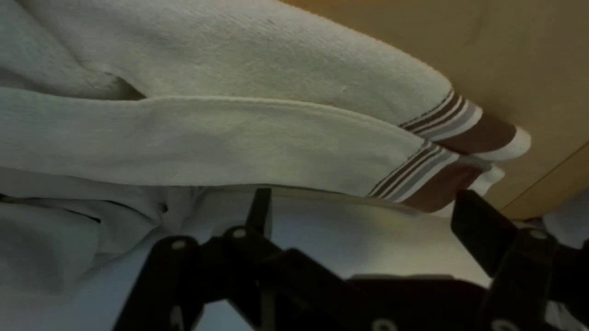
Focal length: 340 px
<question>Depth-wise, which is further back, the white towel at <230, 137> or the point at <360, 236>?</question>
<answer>I'd go with the point at <360, 236>.</answer>
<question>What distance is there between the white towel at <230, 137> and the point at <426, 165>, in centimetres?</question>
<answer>Roughly 15.3 centimetres.</answer>
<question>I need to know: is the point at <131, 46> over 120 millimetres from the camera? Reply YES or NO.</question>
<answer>YES</answer>
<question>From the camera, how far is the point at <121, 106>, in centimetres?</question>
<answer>That's 18.6 centimetres.</answer>
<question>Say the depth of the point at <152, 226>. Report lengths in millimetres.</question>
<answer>Around 333 millimetres.</answer>
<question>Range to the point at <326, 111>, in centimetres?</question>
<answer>The point at <326, 111> sits about 22.1 centimetres away.</answer>
